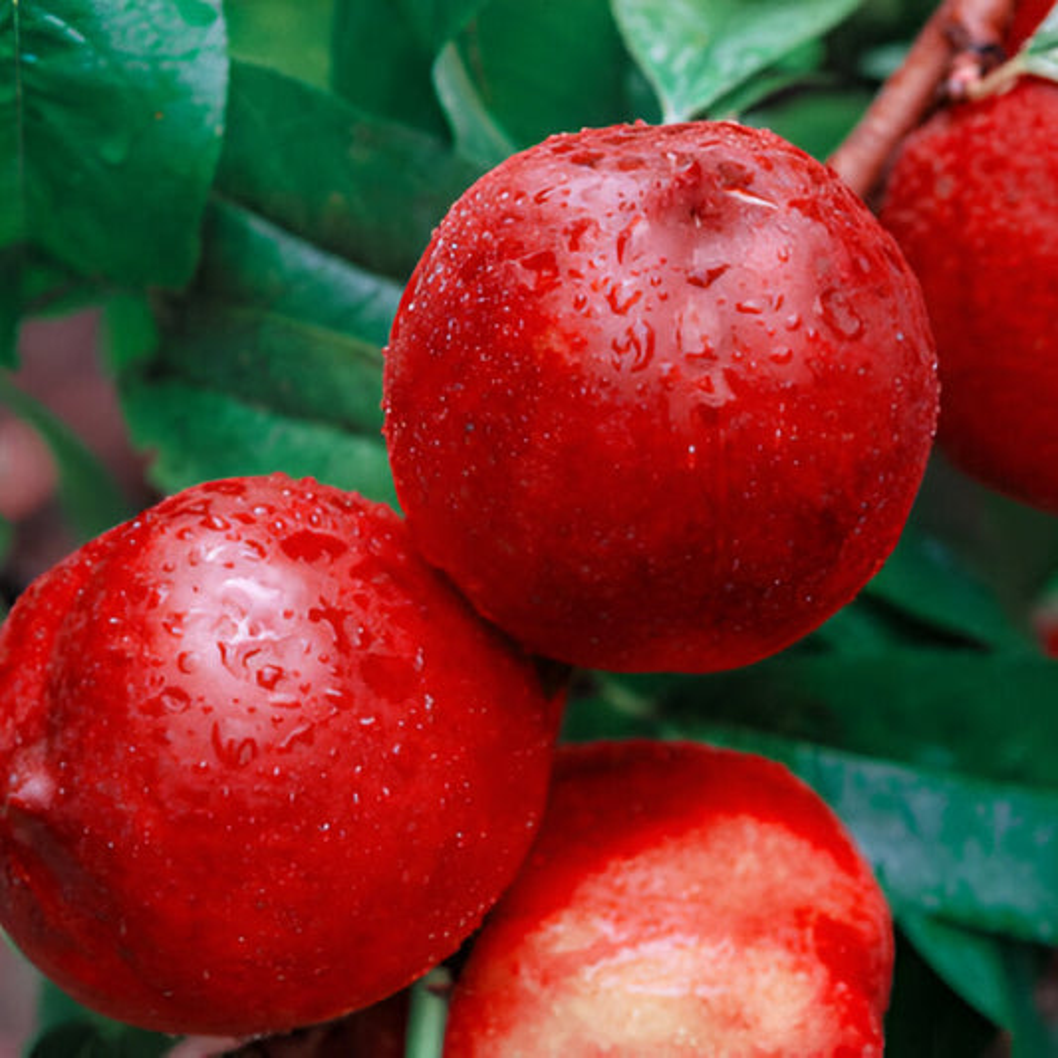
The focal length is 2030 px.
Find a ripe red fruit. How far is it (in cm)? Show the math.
Pixel: (660, 397)
Edge pixels: (529, 644), (791, 147)
Span in pixels = √((791 - 529)² + (644 - 147)²) = 562 px
True span ≈ 5.9 cm
Distance = focal length × true span / span in pixels = 2030 × 5.9 / 562 = 21.3 cm
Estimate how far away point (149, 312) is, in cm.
30.8
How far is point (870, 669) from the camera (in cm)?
30.8
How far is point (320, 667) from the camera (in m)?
0.219
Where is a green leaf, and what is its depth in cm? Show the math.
Pixel: (245, 441)
Edge pixels: (126, 415), (388, 471)
Span in pixels = √((388 - 126)² + (471 - 415)²) = 268 px
True span ≈ 4.0 cm
Distance = focal length × true span / span in pixels = 2030 × 4.0 / 268 = 30.3 cm
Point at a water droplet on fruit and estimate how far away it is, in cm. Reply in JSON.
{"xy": [314, 546], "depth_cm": 22.9}
